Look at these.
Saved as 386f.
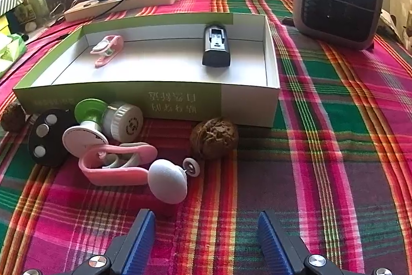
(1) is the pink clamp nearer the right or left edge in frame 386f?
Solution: Left.
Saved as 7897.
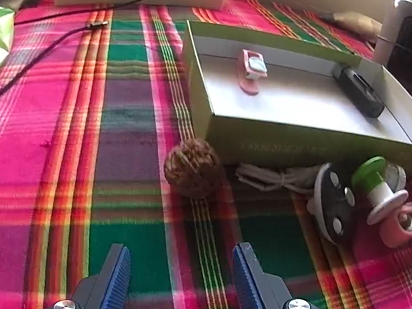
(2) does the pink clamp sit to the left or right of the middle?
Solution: Right.
